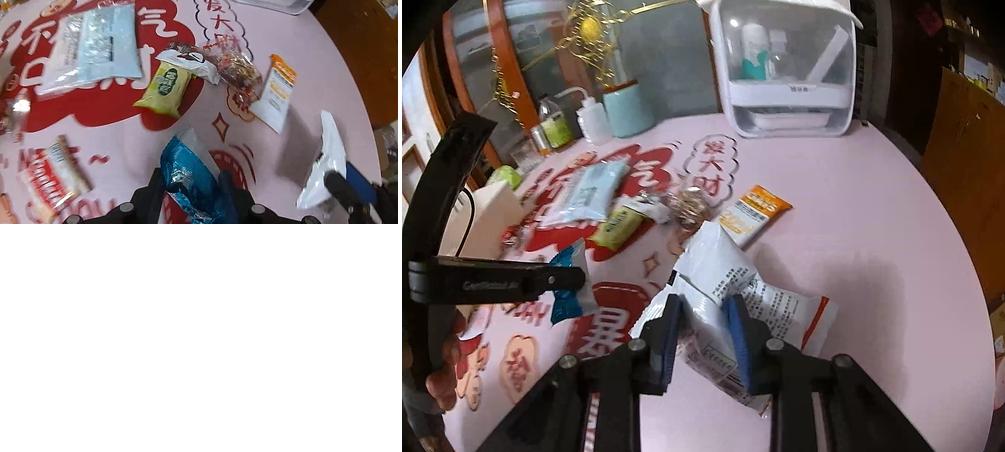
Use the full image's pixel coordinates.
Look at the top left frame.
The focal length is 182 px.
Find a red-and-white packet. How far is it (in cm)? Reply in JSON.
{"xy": [52, 185], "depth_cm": 13.5}
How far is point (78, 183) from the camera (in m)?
0.14
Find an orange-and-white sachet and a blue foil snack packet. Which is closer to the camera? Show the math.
Orange-and-white sachet: at (277, 93), depth: about 21.7 cm
Blue foil snack packet: at (187, 164), depth: about 11.5 cm
Depths: 11.5 < 21.7
Answer: blue foil snack packet
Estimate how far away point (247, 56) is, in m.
0.26
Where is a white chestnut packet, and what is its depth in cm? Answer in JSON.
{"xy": [190, 61], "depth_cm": 21.3}
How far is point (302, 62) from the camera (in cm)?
28.9
